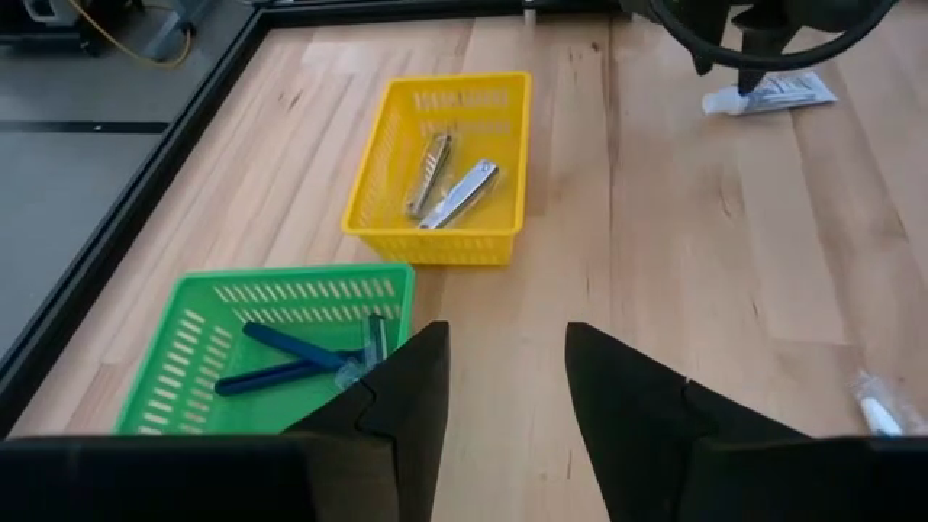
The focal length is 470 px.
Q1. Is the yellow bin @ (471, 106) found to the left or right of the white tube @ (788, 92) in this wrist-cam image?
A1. left

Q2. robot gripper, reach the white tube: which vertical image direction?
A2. up

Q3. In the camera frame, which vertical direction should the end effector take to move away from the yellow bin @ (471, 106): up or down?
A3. down

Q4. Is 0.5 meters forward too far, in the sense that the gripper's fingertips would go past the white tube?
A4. yes

